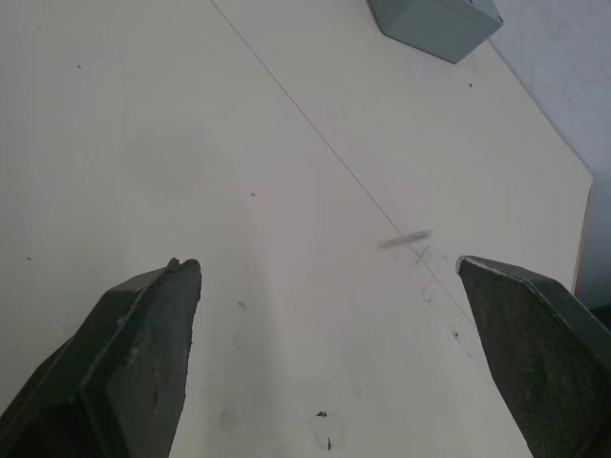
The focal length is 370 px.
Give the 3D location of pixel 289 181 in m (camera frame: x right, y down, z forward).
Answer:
(-0.008, -0.026, 0.205)

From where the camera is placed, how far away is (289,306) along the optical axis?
17.0cm

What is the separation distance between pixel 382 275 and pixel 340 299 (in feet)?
0.121

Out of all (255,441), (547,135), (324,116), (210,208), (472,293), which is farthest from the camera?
(547,135)

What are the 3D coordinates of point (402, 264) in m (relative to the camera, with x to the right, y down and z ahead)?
(0.059, 0.021, 0.226)

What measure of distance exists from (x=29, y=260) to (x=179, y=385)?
78 mm

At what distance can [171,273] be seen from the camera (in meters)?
0.084

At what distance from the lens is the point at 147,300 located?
0.226ft

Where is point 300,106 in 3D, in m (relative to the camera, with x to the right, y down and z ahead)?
(-0.003, -0.079, 0.239)

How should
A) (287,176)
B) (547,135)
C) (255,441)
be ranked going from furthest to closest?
(547,135), (287,176), (255,441)

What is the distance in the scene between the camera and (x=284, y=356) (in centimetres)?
15.8

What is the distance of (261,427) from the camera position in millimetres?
141

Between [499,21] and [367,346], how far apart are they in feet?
1.311

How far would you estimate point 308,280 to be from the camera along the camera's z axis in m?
0.183

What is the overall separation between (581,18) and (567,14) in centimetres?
1.7

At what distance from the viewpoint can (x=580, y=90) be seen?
50.9 cm

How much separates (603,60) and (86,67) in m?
0.600

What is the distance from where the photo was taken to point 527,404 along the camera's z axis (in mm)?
72

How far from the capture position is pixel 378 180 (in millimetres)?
249

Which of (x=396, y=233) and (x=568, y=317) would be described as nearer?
(x=568, y=317)

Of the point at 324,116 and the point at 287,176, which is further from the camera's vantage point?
the point at 324,116

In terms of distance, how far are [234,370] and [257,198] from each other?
8.2 cm
